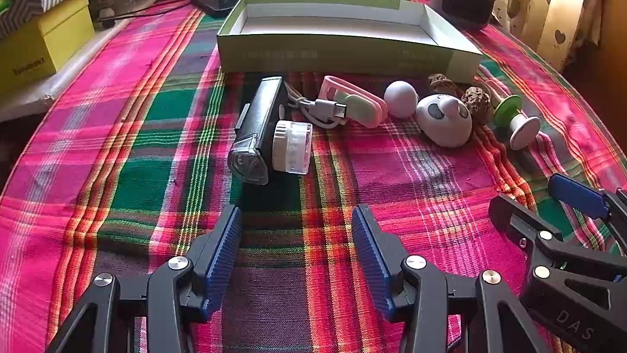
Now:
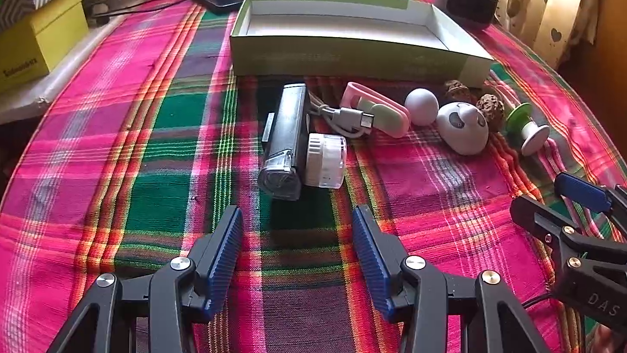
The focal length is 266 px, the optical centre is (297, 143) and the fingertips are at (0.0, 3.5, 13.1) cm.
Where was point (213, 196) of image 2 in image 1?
[190, 179]
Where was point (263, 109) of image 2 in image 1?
[244, 102]
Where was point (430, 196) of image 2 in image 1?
[403, 185]
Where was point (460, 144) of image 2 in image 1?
[440, 135]
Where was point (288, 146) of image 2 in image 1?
[255, 131]
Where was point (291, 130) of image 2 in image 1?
[261, 118]
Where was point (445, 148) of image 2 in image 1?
[425, 140]
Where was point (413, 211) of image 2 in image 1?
[383, 199]
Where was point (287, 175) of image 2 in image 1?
[254, 159]
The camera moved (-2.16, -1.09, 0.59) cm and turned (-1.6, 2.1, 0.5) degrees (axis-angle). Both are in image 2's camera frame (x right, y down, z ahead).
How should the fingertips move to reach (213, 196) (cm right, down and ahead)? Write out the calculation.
Match in image 1: (190, 179)
Lens distortion: too large to triangulate
Depth by eye ≈ 13.6 cm
Right of the camera ≈ -4.5 cm
Down from the camera ≈ 2.8 cm
Offset = (right, down, depth) − fingertips = (-4.5, 2.8, 13.6) − (0.0, 3.5, 13.1) = (-4.5, -0.7, 0.5) cm
Would closing now pinch that exact spot? maybe
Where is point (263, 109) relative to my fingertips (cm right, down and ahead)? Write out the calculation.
Match in image 1: (244, 102)
Lens distortion: small
With the camera's turn undone = (244, 102) rotated by (1.6, -2.1, -0.5) degrees = (233, 95)
Parallax in x = 233 − 263 = -30 px
Pixels from centre = 233 − 297 = -64 px
Depth = (focal length × move right − pixels from centre × move ahead) ÷ parallax = (266 × (-2.16) − (-64) × 0.59) ÷ (-30) = (-574.56 − (-37.76)) ÷ (-30) = -536.8 ÷ (-30) = 17.9 cm
Right of the camera = (x − centre x) × depth ÷ focal length = (263 − 297) × 17.9 ÷ 266 = -2.3 cm
Down from the camera = (y − centre y) × depth ÷ focal length = (109 − 143) × 17.9 ÷ 266 = -2.3 cm
Offset = (right, down, depth) − fingertips = (-2.3, -2.3, 17.9) − (0.0, 3.5, 13.1) = (-2.3, -5.8, 4.8) cm
Would closing now pinch that exact spot? no
